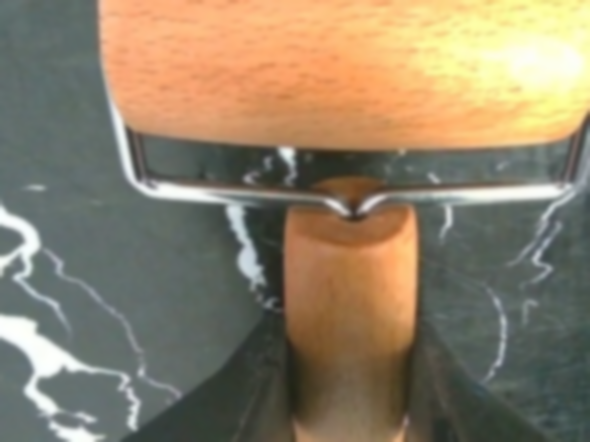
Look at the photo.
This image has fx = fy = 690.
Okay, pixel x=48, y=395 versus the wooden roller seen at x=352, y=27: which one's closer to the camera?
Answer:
the wooden roller seen at x=352, y=27
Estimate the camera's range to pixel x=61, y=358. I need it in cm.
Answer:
around 15.4 cm
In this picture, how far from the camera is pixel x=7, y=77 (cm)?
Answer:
around 11.3 cm
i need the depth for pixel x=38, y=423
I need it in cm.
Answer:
around 16.9 cm
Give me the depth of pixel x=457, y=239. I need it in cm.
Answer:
around 13.5 cm
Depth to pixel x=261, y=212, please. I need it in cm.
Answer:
around 13.0 cm
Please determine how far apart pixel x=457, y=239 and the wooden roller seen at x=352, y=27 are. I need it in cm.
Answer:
around 6.8 cm
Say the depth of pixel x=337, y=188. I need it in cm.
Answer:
around 11.3 cm
